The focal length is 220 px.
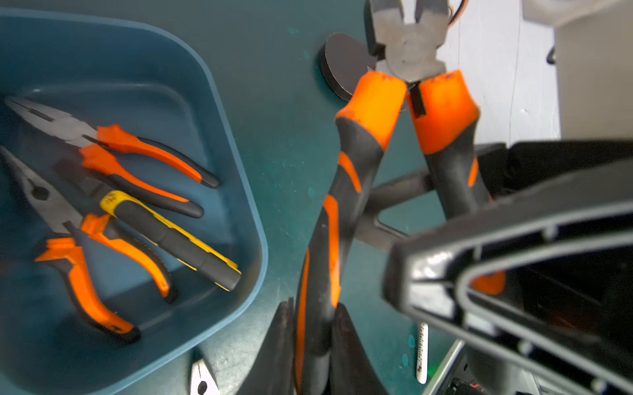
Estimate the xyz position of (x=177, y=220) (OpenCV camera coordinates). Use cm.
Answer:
(-13.7, 2.8, 22.4)

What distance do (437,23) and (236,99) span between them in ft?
0.840

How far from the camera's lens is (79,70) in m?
0.195

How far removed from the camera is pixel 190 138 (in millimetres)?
246

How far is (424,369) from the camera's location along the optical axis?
34.1 centimetres

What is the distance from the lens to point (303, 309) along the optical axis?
7.3cm

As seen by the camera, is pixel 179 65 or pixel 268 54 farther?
pixel 268 54

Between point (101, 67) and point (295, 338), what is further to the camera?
point (101, 67)

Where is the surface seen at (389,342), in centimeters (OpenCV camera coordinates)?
(11.7, 21.6, 33.8)

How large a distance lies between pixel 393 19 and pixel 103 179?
0.786 ft

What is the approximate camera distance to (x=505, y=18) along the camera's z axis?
41.4 cm

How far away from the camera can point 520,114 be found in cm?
43.4

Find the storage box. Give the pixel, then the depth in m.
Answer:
(236, 164), 0.205 m

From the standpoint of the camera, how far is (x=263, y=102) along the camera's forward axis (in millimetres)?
308

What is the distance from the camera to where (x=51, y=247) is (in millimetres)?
164

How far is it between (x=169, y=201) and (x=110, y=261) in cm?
6.5

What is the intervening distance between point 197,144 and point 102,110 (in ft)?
0.276

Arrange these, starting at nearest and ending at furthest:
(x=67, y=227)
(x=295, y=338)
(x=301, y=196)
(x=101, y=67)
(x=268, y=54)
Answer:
(x=295, y=338), (x=67, y=227), (x=101, y=67), (x=301, y=196), (x=268, y=54)
